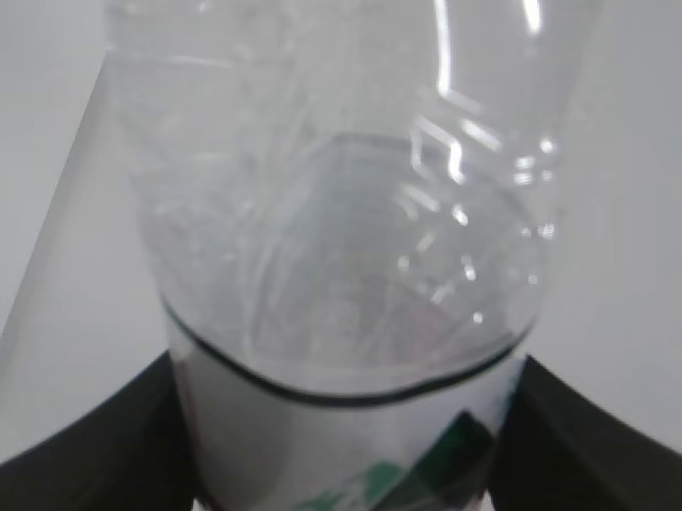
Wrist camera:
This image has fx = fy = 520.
Looking at the point at [619, 136] and the point at [31, 89], the one further back is the point at [31, 89].
The depth at the point at [51, 410] is 37.8cm.
The depth of the point at [58, 322] is 39.4cm.
Straight-line distance, the point at [619, 136] to the point at [27, 98]: 42.0cm.
